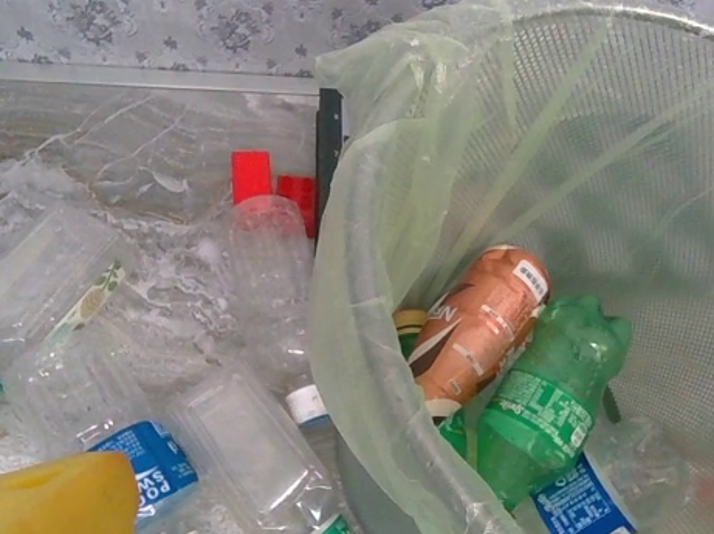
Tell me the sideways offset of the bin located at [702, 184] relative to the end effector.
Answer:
right: 14.6 cm
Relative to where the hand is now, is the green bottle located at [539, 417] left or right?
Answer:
right
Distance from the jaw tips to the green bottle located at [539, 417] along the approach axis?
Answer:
21.0 cm
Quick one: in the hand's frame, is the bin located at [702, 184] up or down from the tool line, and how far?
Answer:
down: 3.6 cm
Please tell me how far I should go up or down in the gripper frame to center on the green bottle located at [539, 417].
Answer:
down: 16.4 cm
